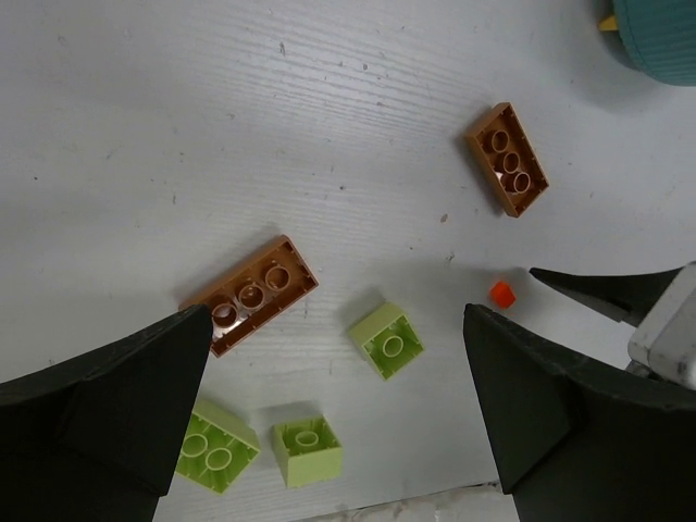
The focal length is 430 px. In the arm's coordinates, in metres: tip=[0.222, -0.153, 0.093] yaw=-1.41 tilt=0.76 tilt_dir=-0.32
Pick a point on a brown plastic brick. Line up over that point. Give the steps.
Brown plastic brick: at (274, 277)
Going straight down, the gripper lands at: (280, 267)
Offset right in the picture: about -0.002 m
Offset up in the picture: about -0.006 m
Picture right, in the arm's axes = (cos(yaw), sin(yaw)) = (cos(-1.41), sin(-1.41)) = (0.160, -0.987)
Picture up, in the arm's axes = (-sin(yaw), cos(yaw)) = (0.987, 0.160)
Move = offset right * picture right + offset up * picture up = -0.002 * (0.160, -0.987) + (-0.006) * (0.987, 0.160) = (-0.006, 0.001) m
New position = tip + move = (0.222, -0.153) + (-0.006, 0.001) = (0.216, -0.152) m
Length of the move = sqrt((-0.006)^2 + 0.001^2) = 0.006 m
Lined up before the move (within 0.02 m)? 0.006 < 0.02, so yes
